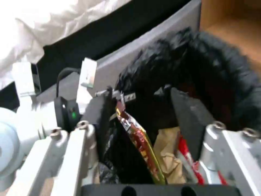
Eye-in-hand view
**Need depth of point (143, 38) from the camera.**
60.4 centimetres

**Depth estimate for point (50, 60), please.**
53.3 centimetres

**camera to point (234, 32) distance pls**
63.1 centimetres

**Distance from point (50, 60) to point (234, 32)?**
82.8 centimetres

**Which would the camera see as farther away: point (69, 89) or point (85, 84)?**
point (69, 89)

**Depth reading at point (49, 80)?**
58.3 centimetres

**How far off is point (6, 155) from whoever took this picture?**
19.8 centimetres

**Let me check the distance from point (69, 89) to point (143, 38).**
38.5 centimetres

